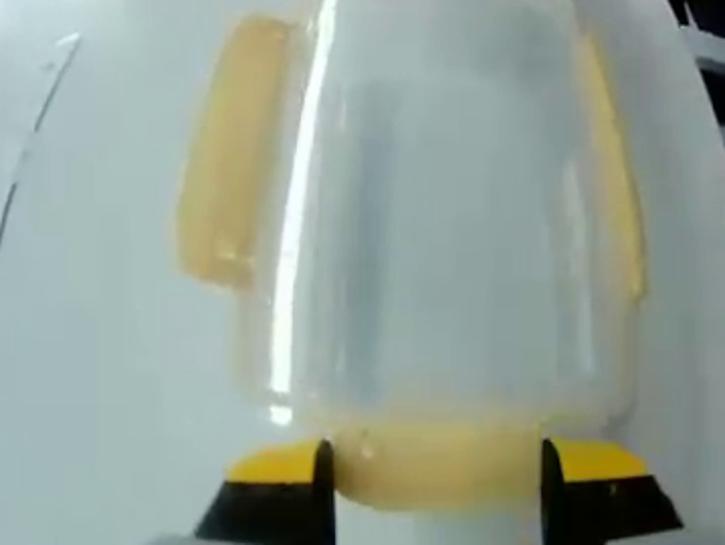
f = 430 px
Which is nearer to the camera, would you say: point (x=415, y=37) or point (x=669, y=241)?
point (x=669, y=241)
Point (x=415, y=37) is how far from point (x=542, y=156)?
around 0.117 m
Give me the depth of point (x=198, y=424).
around 0.212 m
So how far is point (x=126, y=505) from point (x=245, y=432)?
around 0.107 m
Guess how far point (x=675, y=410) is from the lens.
around 0.177 m
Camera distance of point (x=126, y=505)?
around 0.205 m
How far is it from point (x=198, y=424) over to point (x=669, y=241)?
around 0.287 m
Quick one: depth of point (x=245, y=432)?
around 0.208 m
